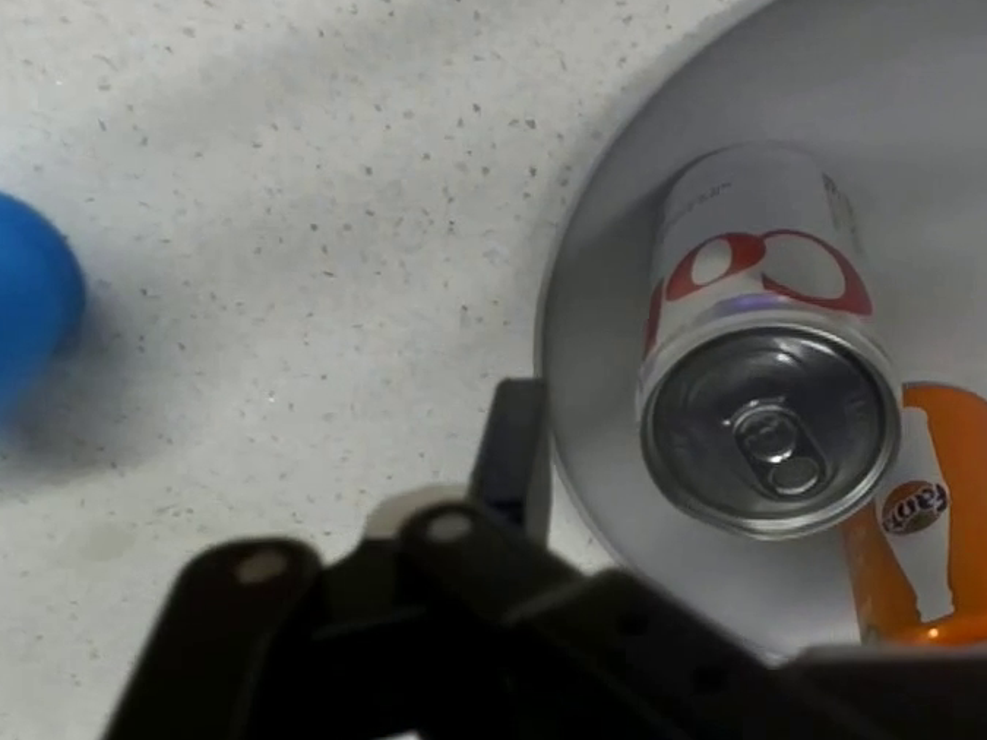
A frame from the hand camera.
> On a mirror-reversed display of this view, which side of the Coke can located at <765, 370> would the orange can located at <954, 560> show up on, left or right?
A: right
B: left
B
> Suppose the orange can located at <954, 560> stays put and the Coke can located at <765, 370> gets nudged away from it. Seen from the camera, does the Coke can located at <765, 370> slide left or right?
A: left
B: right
A
